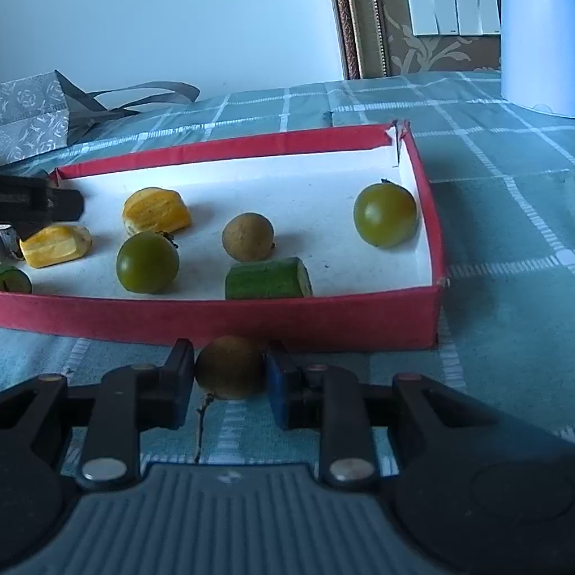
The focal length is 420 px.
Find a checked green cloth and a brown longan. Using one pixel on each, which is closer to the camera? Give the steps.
Checked green cloth: pixel (555, 237), depth ≈ 19.8 cm
Brown longan: pixel (231, 367), depth ≈ 12.7 cm
Comparison: 12.7 < 19.8
Answer: brown longan
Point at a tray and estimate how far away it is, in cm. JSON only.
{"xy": [187, 319], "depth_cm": 17.8}
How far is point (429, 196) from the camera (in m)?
0.196
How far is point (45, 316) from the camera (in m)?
0.210
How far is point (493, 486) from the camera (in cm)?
4.6
